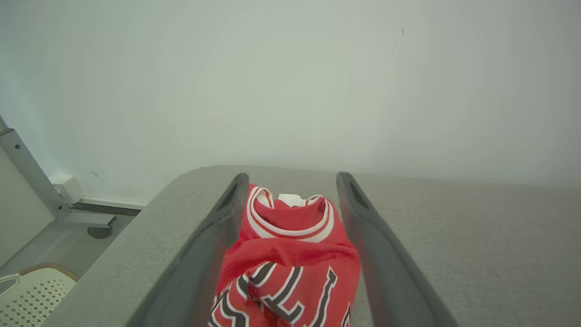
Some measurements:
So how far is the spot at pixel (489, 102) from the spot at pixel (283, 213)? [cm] Straight line: 53.7 centimeters.
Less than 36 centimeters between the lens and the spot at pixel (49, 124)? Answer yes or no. No.
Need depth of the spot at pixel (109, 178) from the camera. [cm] The spot at pixel (109, 178) sits about 71.4 centimeters away.
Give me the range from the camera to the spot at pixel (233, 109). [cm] I'd estimate 53.4 centimeters.
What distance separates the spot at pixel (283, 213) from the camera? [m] 0.207 meters.
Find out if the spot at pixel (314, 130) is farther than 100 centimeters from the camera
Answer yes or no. No.
